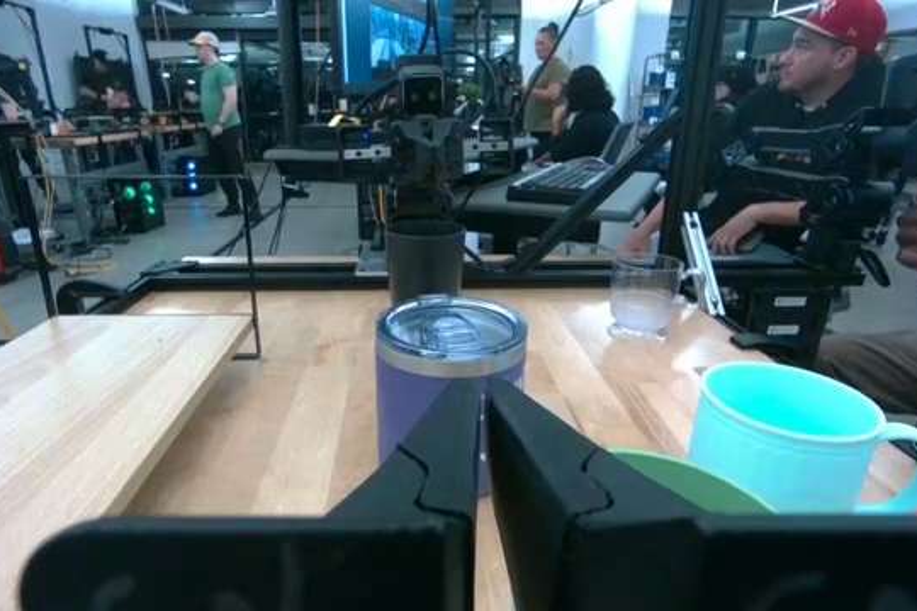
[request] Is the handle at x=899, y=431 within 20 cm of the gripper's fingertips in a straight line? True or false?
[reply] False.
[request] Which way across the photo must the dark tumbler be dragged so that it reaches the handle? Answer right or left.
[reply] right
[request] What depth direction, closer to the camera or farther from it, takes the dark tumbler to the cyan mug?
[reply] closer
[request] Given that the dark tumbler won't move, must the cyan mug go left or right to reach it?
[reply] left
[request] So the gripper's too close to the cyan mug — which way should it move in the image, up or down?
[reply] up
